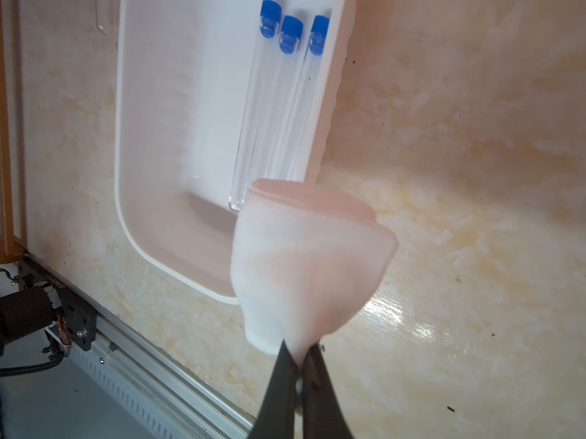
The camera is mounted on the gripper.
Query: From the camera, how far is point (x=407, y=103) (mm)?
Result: 169 mm
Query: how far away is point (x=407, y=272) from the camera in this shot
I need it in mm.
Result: 189 mm
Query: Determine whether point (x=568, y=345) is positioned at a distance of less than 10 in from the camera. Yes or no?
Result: Yes
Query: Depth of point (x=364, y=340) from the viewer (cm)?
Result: 21.2 cm
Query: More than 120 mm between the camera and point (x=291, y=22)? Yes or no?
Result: Yes
